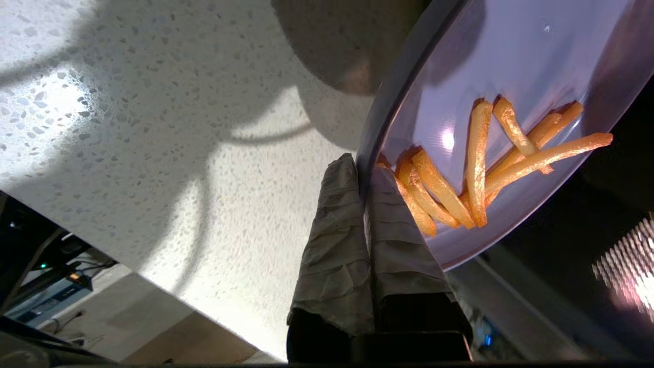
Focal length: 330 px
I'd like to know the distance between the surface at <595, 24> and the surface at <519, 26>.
I'd say 2.3in.

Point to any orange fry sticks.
<475, 168>

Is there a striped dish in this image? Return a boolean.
False

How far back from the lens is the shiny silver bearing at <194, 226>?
I can't see the shiny silver bearing here.

